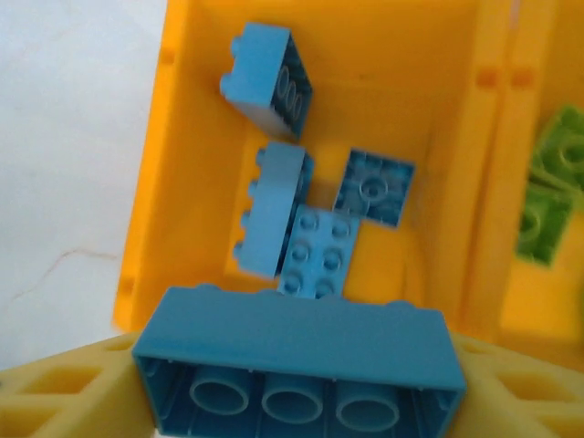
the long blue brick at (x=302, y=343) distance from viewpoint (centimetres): 6.7
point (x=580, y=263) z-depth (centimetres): 16.6
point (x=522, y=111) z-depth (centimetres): 10.6
